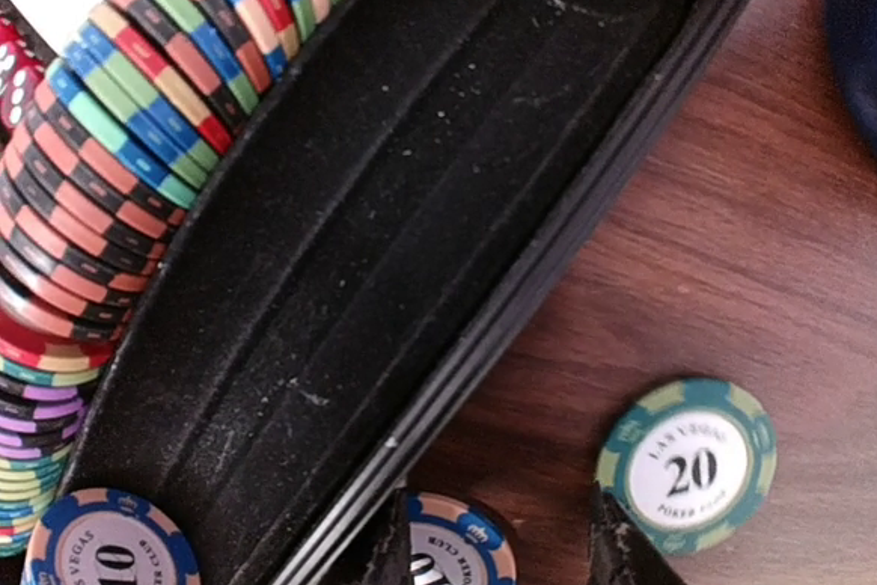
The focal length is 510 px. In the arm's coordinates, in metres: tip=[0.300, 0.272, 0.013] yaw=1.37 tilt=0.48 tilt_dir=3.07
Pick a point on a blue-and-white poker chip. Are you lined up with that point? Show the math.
Blue-and-white poker chip: at (461, 557)
Going straight down, the gripper lands at: (496, 517)
Error right in the picture ≈ -0.007 m
Error up in the picture ≈ -0.010 m
Picture right, in the arm's axes = (cos(yaw), sin(yaw)) = (cos(1.37), sin(1.37)) = (0.199, 0.980)
Picture up, in the arm's axes = (-sin(yaw), cos(yaw)) = (-0.980, 0.199)
Move = error right × picture right + error up × picture up = -0.007 × (0.199, 0.980) + (-0.010) × (-0.980, 0.199) = (0.008, -0.009) m
New position = tip + move = (0.300, 0.272) + (0.008, -0.009) = (0.308, 0.263) m
Length of the move = √(0.008² + (-0.009)²) = 0.012 m
Lined up (within 0.02 m)? 0.012 < 0.02, so yes
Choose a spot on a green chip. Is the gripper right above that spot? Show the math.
Green chip: at (686, 460)
Going straight down, the gripper lands at: (496, 517)
Error right in the picture ≈ 0.038 m
Error up in the picture ≈ 0.011 m
Picture right, in the arm's axes = (cos(yaw), sin(yaw)) = (cos(1.37), sin(1.37)) = (0.199, 0.980)
Picture up, in the arm's axes = (-sin(yaw), cos(yaw)) = (-0.980, 0.199)
Move = error right × picture right + error up × picture up = 0.038 × (0.199, 0.980) + 0.011 × (-0.980, 0.199) = (-0.003, 0.039) m
New position = tip + move = (0.300, 0.272) + (-0.003, 0.039) = (0.297, 0.311) m
Length of the move = √((-0.003)² + 0.039²) = 0.039 m
Lined up (within 0.02 m)? 0.039 ≥ 0.02, so no
